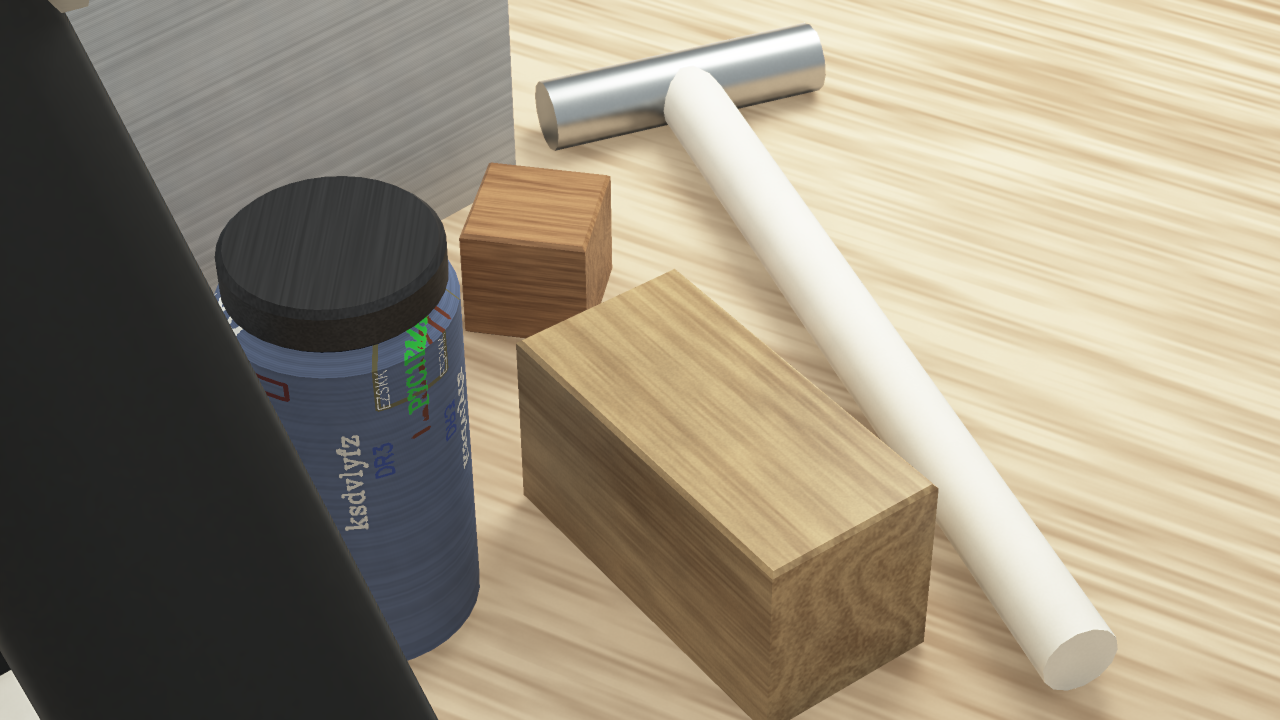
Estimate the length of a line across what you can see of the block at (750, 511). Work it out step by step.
Real span ≈ 14.5 cm
Endpoints: (560, 323), (898, 656)
Apparent span = sqrt((898 - 560)^2 + (656 - 323)^2) = 474 px
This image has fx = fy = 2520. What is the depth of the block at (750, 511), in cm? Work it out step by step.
Distance = focal length * real span / apparent span = 2520 * 14.5 / 474 = 77.1 cm
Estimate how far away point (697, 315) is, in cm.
78.3
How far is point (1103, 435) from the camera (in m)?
0.840
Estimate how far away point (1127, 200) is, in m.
0.937
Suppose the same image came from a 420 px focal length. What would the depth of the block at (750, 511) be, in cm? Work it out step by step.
Distance = focal length * real span / apparent span = 420 * 14.5 / 474 = 12.8 cm
